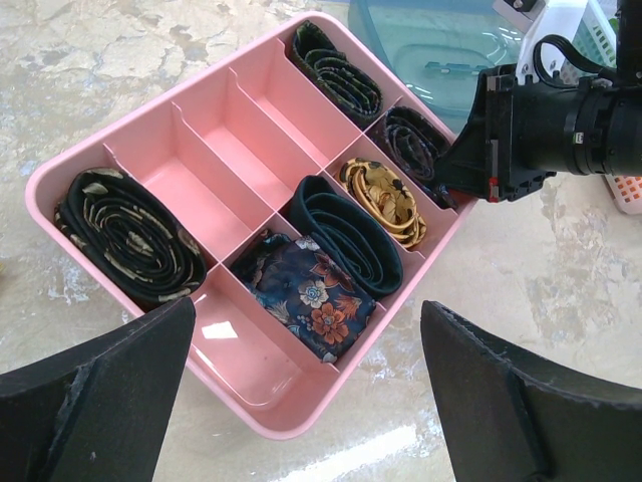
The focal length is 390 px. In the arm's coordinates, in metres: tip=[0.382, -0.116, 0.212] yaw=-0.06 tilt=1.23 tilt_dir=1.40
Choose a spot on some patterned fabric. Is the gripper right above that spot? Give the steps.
Patterned fabric: pixel (293, 278)
Spot straight below the gripper: (242, 356)
Error right in the image ≈ 0.024 m
Error up in the image ≈ 0.050 m
Image right, in the arm's axes = (cos(yaw), sin(yaw)) = (cos(-0.06), sin(-0.06)) = (0.998, -0.060)
Image up, in the arm's axes = (-sin(yaw), cos(yaw)) = (0.060, 0.998)
Move = error right · image right + error up · image up = 0.024 · (0.998, -0.060) + 0.050 · (0.060, 0.998) = (0.027, 0.048) m
Goal = tip + move = (0.382, -0.116) + (0.027, 0.048) = (0.409, -0.068) m
Distance to move = √(0.027² + 0.048²) = 0.055 m
Lined up (within 0.02 m)? 0.055 ≥ 0.02, so no
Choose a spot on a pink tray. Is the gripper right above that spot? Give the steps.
Pink tray: pixel (224, 146)
Spot straight below the gripper: (242, 356)
Error right in the image ≈ -0.034 m
Error up in the image ≈ 0.193 m
Image right, in the arm's axes = (cos(yaw), sin(yaw)) = (cos(-0.06), sin(-0.06)) = (0.998, -0.060)
Image up, in the arm's axes = (-sin(yaw), cos(yaw)) = (0.060, 0.998)
Move = error right · image right + error up · image up = -0.034 · (0.998, -0.060) + 0.193 · (0.060, 0.998) = (-0.022, 0.195) m
Goal = tip + move = (0.382, -0.116) + (-0.022, 0.195) = (0.360, 0.079) m
Distance to move = √((-0.022)² + 0.195²) = 0.196 m
Lined up (within 0.02 m)? 0.196 ≥ 0.02, so no
